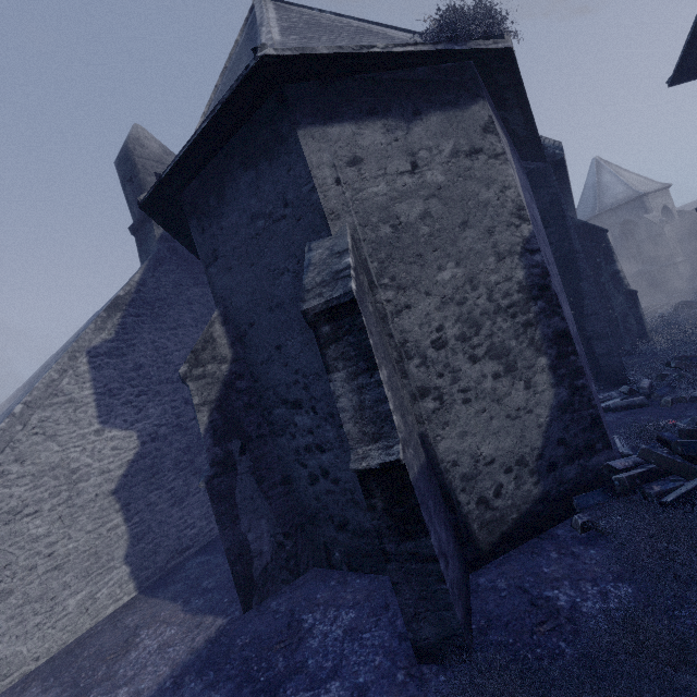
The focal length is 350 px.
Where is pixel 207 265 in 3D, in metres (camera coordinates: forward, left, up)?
(6.55, 2.65, 1.57)

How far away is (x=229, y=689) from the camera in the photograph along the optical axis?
168 inches

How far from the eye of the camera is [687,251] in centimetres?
2519

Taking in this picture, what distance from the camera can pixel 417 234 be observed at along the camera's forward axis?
17.1ft

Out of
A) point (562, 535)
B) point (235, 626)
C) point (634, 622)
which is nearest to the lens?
point (634, 622)

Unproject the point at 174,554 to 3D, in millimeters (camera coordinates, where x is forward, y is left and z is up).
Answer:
(8469, 4221, -5015)

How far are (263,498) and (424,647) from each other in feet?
11.1

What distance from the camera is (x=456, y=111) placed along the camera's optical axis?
220 inches

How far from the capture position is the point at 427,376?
5000 millimetres

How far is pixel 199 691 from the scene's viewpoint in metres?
4.41

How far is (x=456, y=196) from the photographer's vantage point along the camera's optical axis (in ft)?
17.8

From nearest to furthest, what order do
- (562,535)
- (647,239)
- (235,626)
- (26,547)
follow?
(562,535) < (235,626) < (26,547) < (647,239)

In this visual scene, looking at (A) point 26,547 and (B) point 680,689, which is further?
(A) point 26,547

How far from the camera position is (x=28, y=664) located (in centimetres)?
610

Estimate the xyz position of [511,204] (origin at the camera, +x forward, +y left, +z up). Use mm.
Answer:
(5641, -2635, 2336)

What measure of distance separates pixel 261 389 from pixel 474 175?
16.5 feet

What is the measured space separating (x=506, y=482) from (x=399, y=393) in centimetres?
227

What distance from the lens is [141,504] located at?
8.20m

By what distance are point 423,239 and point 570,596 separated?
4.84 metres

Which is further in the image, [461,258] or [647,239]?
[647,239]

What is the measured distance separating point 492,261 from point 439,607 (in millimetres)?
4632

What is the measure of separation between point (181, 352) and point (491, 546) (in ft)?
29.7

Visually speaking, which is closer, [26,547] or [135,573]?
[26,547]
